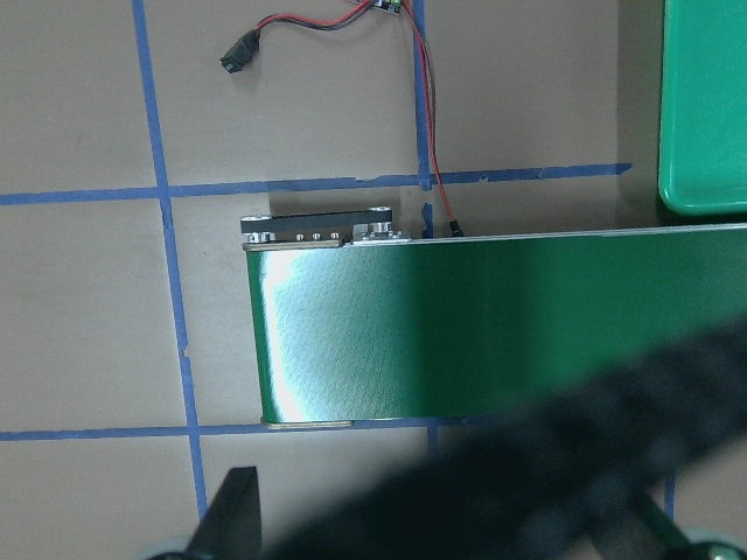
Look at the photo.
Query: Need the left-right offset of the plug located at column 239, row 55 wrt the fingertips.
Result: Left: 12.9 cm.
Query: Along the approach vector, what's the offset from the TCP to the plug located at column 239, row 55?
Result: Approximately 31.7 cm.
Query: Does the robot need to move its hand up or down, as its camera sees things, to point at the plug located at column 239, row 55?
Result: Up.
